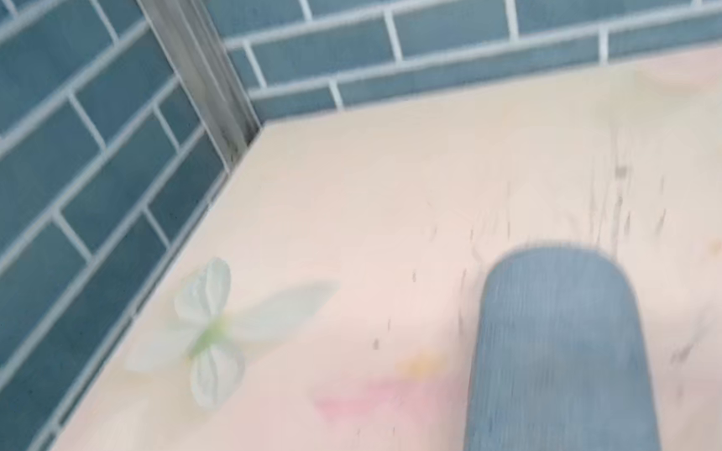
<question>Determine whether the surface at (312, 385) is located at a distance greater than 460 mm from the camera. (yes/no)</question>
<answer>no</answer>
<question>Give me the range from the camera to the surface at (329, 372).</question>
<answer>Estimated at 258 mm.</answer>
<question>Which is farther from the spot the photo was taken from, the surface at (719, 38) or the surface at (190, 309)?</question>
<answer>The surface at (719, 38) lies farther out.</answer>
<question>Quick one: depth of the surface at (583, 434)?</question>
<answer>Somewhere near 156 mm.</answer>
